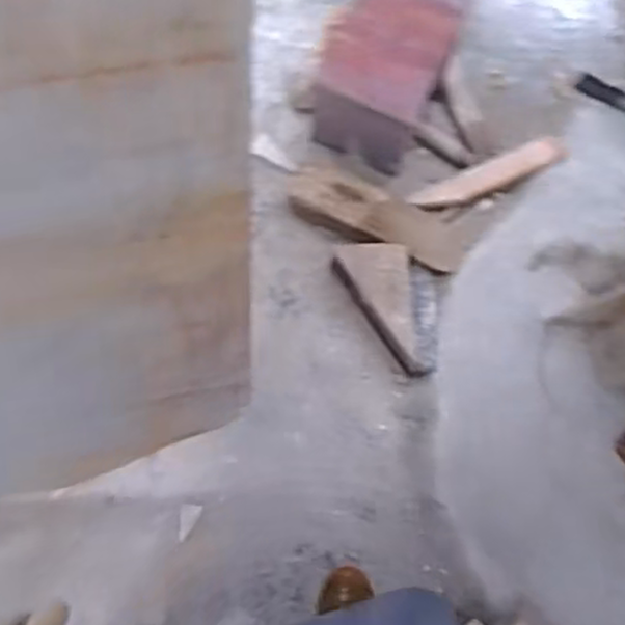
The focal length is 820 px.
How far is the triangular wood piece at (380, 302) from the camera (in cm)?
148.7
